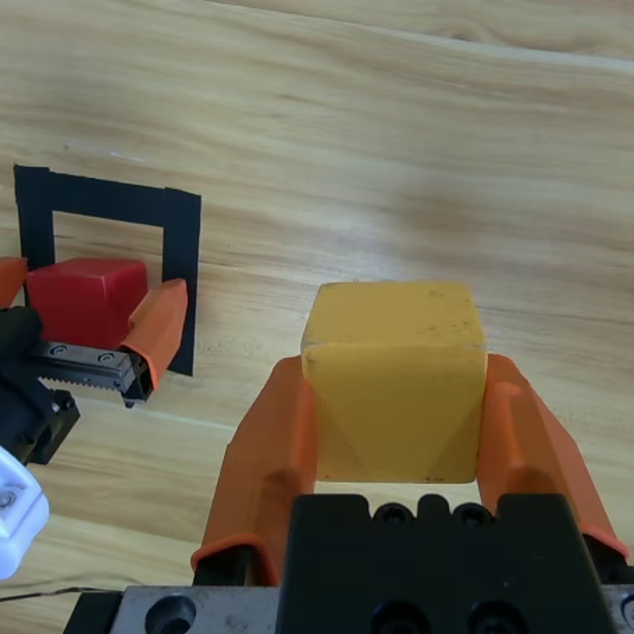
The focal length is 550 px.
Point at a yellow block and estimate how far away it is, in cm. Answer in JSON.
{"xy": [391, 351], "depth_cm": 12.2}
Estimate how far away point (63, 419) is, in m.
0.234
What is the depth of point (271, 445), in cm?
10.7
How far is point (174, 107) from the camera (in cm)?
26.5
